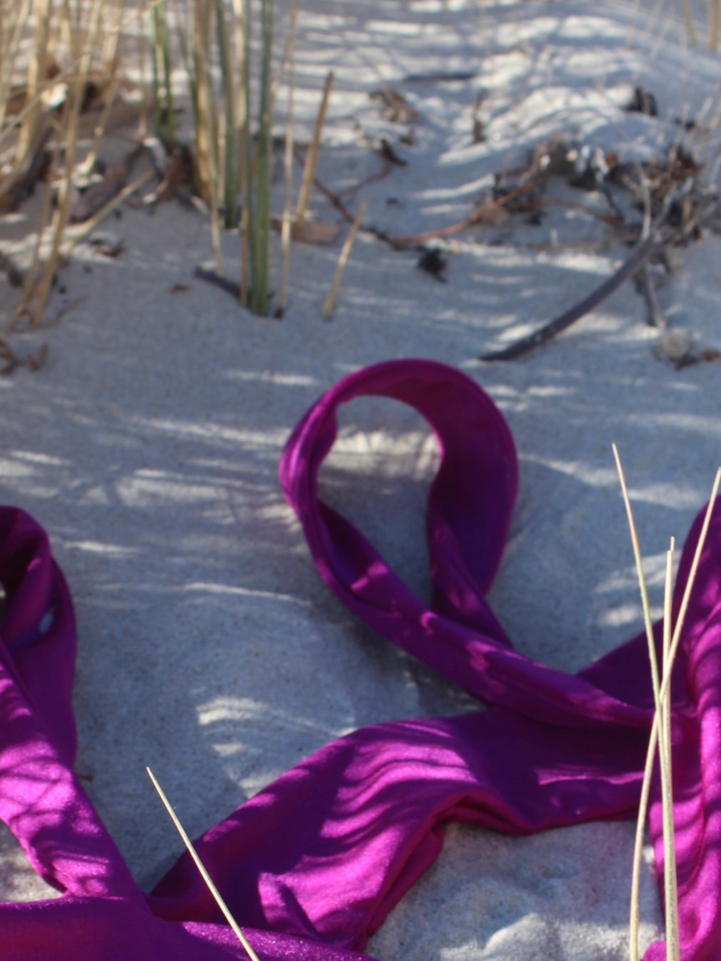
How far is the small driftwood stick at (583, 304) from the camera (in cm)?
241.4
